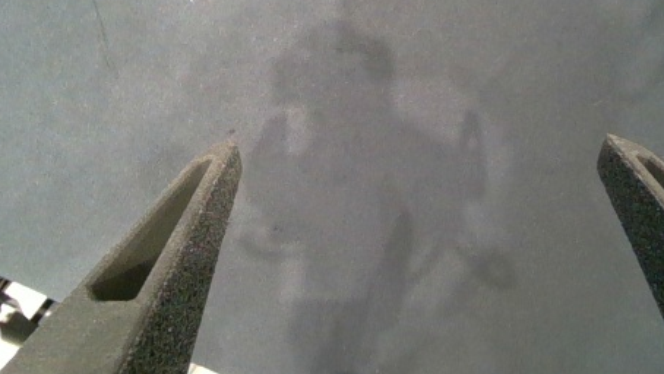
- the spot at [247, 234] depth estimate: 27.5cm.
- the spot at [22, 158] camera depth: 26.5cm.
- the spot at [465, 89] ↔ the spot at [595, 81] distance: 7.2cm.
- estimated depth of the spot at [465, 89]: 24.6cm.
- spatial distance the spot at [171, 16] to the spot at [247, 234]: 12.0cm.
